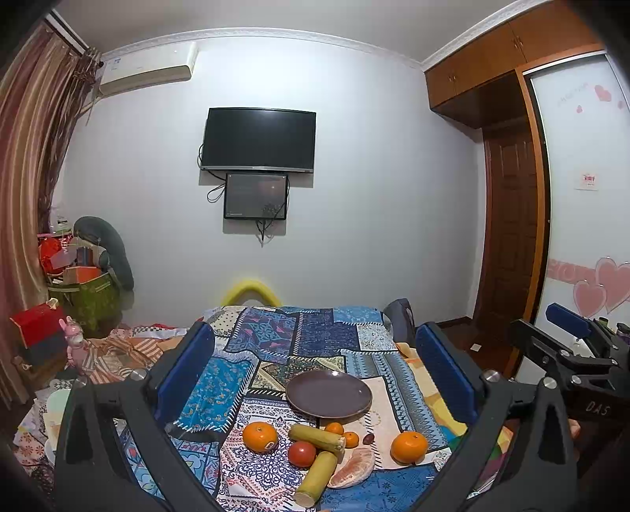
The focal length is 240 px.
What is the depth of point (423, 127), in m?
1.727
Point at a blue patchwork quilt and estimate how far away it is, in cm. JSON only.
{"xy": [315, 339], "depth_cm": 77.6}
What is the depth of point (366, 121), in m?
1.607
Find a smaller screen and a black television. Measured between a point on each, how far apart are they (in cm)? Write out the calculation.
Smaller screen: at (256, 196), depth: about 143.6 cm
Black television: at (258, 140), depth: about 139.4 cm
Difference across the image: about 36.8 cm
Depth difference = 143.6 - 139.4 = 4.2 cm
Distance = sqrt(difference across the image^2 + depth difference^2) = sqrt(36.8^2 + 4.2^2) = 37.0 cm
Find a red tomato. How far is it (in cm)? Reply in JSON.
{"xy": [302, 454], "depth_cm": 28.7}
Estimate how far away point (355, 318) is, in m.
0.874
